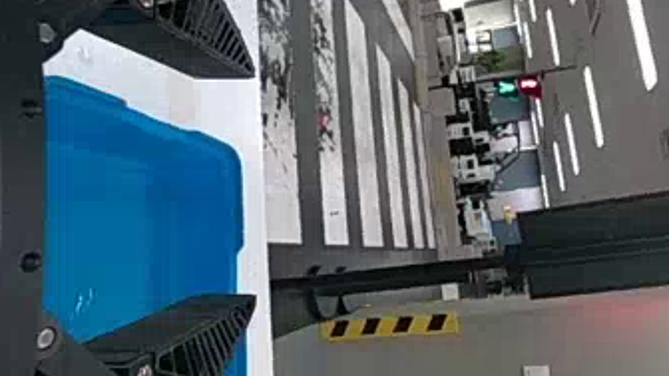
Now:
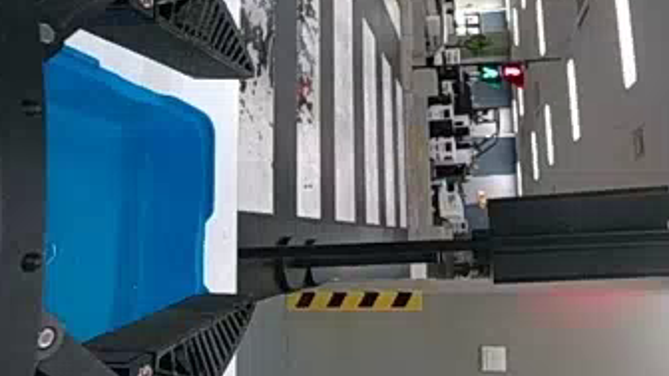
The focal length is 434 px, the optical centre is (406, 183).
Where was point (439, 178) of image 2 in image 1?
[463, 196]
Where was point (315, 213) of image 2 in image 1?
[343, 240]
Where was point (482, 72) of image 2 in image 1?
[499, 87]
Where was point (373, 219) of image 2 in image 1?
[401, 242]
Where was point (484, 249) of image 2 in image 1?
[518, 264]
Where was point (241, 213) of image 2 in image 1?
[271, 246]
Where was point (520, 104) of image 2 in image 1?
[539, 116]
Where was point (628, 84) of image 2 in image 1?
[649, 86]
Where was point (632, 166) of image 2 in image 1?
[662, 168]
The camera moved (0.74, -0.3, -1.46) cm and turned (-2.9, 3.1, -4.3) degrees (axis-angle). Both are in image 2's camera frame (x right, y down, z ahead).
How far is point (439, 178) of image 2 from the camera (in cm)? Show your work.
In image 1: (463, 196)
Lens distortion: small
Corrected for the turn = (463, 196) rotated by (2.9, -3.1, 4.3) degrees = (439, 177)
Parallax in y = 177 − 178 = -1 px, too small to triangulate
Depth ≈ 759.6 cm
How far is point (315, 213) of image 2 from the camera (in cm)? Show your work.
In image 1: (343, 240)
Lens distortion: small
Corrected for the turn = (343, 240) rotated by (2.9, -3.1, 4.3) degrees = (316, 212)
Parallax in x = 316 − 315 = 1 px, too small to triangulate
Depth ≈ 306.4 cm
